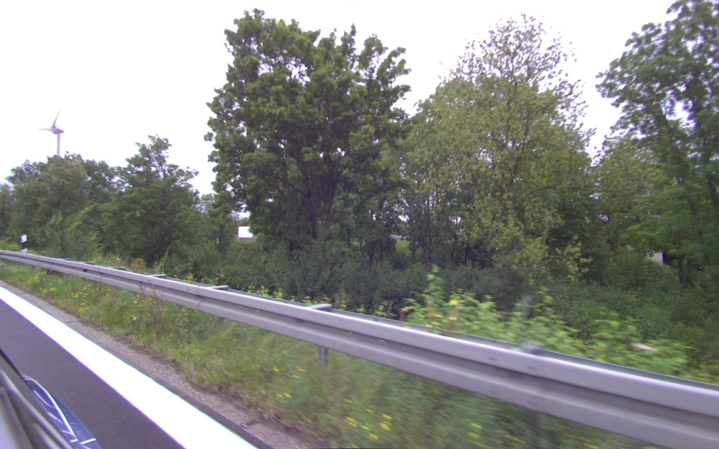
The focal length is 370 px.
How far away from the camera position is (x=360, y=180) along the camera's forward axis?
470 inches

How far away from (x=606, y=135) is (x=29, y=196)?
40607mm

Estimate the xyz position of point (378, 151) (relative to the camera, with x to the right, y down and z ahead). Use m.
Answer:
(0.74, -2.12, 11.38)

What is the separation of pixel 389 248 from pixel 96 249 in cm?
5633

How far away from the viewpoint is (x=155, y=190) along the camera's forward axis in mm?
28566

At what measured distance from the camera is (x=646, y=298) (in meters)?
26.2

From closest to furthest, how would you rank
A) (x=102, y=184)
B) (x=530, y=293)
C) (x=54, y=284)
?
1. (x=54, y=284)
2. (x=530, y=293)
3. (x=102, y=184)

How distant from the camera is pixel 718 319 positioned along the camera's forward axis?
20643 mm

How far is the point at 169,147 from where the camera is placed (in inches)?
1197

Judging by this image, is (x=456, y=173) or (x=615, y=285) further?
(x=615, y=285)

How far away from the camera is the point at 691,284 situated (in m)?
27.4

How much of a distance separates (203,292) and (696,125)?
48.6 metres

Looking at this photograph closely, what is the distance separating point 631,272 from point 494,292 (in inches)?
638

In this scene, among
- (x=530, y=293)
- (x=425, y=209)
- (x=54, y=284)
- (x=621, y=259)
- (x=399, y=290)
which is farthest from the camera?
(x=425, y=209)

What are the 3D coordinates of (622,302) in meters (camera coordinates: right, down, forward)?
(17.00, 4.90, 23.65)

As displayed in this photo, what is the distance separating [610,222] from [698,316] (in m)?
22.6

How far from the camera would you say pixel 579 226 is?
33.0 m

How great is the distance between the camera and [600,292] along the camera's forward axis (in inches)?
1072

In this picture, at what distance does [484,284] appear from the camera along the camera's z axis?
2325cm

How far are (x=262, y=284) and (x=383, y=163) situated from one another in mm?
32274

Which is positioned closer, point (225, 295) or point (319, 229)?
point (319, 229)

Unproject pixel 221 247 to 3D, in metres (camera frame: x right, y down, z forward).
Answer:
(-24.72, 4.44, 69.87)

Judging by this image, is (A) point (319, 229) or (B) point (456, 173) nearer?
(A) point (319, 229)
